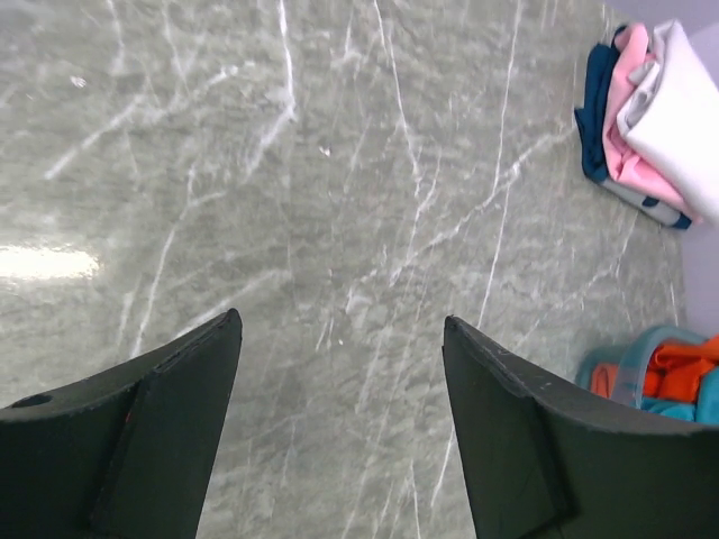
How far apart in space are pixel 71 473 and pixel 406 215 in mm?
359

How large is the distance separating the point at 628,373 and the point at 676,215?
12.33 inches

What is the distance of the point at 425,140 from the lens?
0.422 meters

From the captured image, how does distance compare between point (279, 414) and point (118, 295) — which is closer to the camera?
point (118, 295)

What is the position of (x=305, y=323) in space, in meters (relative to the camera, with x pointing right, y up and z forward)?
(-0.041, -0.040, 0.345)

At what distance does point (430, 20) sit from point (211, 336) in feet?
1.421

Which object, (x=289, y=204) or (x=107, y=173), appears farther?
(x=289, y=204)

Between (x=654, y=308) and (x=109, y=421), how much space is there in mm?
703

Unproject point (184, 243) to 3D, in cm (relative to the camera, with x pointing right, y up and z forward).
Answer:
(-12.0, 2.0, 30.5)

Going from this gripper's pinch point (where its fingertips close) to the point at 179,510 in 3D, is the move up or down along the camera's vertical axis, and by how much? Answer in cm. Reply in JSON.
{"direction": "down", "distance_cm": 3.8}

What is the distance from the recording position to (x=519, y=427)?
8.0cm

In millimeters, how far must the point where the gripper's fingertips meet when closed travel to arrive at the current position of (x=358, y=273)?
224

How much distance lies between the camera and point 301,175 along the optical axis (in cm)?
35.4

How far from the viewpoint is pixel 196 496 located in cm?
11.2

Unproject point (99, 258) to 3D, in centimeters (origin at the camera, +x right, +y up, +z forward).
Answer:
(-16.5, 0.9, 27.8)

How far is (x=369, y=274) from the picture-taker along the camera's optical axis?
14.87 inches

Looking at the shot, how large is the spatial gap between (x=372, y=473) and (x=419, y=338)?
4.76 inches

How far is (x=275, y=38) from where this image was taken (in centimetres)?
35.2

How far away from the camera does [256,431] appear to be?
31.9 centimetres

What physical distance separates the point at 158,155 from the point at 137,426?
0.862 feet

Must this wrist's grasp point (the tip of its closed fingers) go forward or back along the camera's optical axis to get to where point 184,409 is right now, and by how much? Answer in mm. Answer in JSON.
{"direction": "back", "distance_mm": 46}

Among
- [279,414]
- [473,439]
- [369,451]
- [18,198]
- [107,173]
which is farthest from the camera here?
[369,451]

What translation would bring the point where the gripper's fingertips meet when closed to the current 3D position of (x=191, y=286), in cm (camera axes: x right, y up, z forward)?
(-11.0, 0.8, 15.5)

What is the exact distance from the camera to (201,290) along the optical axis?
30.8 cm

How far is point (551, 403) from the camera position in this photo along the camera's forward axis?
0.253 feet

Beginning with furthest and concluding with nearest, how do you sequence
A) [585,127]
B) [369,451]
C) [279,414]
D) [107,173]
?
[585,127] > [369,451] > [279,414] > [107,173]

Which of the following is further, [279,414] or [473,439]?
[279,414]
